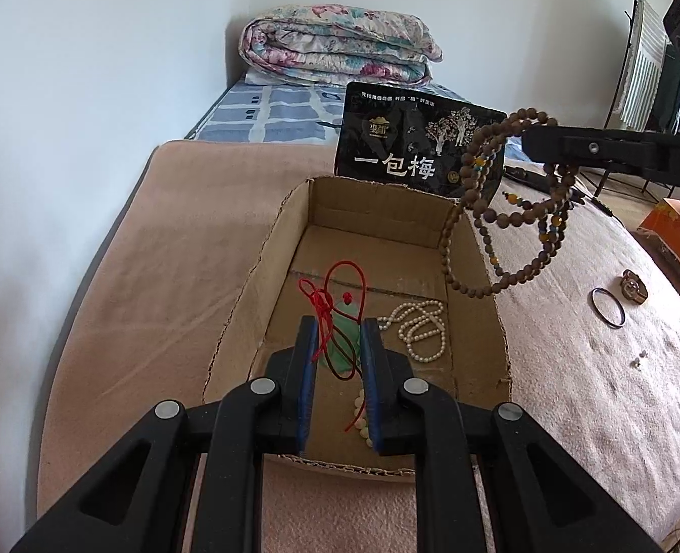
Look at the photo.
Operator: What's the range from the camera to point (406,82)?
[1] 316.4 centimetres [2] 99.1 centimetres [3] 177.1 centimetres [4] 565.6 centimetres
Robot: [2]
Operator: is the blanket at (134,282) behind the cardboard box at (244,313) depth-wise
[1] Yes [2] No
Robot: [1]
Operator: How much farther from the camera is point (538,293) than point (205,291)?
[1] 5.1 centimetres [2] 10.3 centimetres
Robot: [1]
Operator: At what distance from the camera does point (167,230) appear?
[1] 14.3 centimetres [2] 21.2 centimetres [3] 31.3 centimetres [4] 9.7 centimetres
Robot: [3]
